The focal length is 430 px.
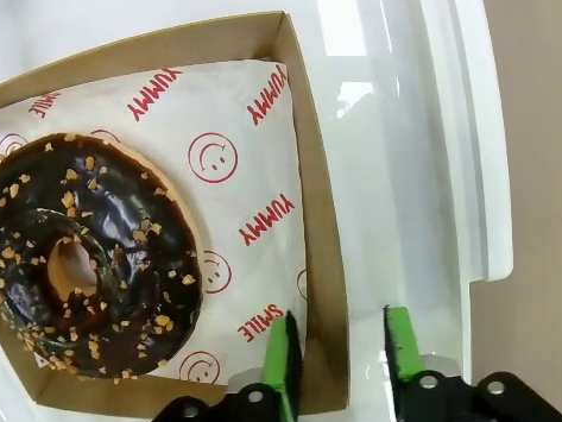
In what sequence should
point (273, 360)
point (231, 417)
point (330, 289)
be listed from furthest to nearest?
point (330, 289) → point (273, 360) → point (231, 417)

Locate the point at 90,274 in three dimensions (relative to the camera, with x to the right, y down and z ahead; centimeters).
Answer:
(-7.2, 2.4, 15.2)

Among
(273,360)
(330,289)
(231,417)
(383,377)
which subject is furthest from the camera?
(383,377)

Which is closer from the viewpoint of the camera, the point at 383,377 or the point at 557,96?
the point at 557,96

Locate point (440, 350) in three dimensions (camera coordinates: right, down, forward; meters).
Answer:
(0.064, 0.056, 0.159)

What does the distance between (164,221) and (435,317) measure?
4.21 inches

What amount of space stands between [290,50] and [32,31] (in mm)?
99

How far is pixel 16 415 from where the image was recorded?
20.4cm

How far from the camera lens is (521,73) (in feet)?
0.44

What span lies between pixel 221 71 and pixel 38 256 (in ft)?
0.30

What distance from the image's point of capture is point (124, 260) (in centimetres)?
13.1

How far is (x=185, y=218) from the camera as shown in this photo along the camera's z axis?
0.14 metres

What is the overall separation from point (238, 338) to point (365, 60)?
11.6cm

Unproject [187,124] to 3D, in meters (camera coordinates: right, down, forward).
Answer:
(-0.032, -0.030, 0.143)

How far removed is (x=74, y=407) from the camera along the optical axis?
0.522ft

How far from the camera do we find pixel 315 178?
0.14 m

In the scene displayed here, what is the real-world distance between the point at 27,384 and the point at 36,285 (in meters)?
0.06

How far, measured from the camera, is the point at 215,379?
172 mm

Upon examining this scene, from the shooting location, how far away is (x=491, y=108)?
11.5 cm

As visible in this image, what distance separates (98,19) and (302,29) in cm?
7.2

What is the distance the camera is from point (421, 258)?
15.1 cm

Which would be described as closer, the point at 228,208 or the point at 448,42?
the point at 448,42

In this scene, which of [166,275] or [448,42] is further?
[166,275]
